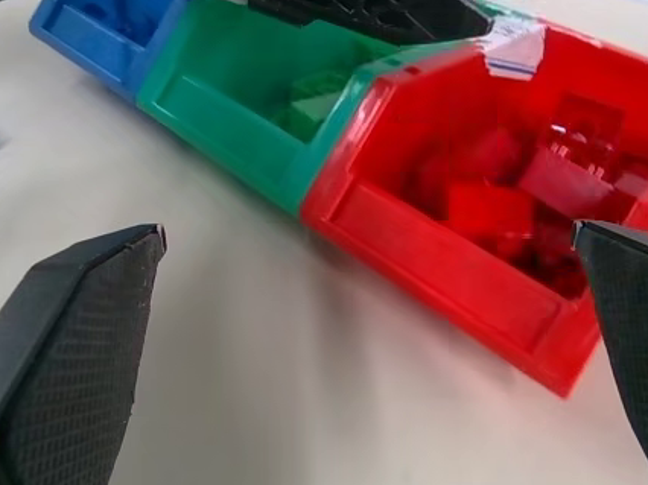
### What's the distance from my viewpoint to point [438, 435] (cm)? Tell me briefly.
The camera is separated from point [438, 435] by 20.6 cm.

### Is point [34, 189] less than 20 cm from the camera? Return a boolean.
False

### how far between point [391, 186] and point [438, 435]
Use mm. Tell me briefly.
The Euclidean distance from point [391, 186] to point [438, 435] measures 109 mm.

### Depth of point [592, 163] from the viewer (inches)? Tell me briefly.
From the lens, point [592, 163] is about 10.1 in away.

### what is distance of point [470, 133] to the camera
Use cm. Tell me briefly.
The range from the camera to point [470, 133] is 29.7 cm.

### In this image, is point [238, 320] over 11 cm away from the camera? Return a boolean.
True

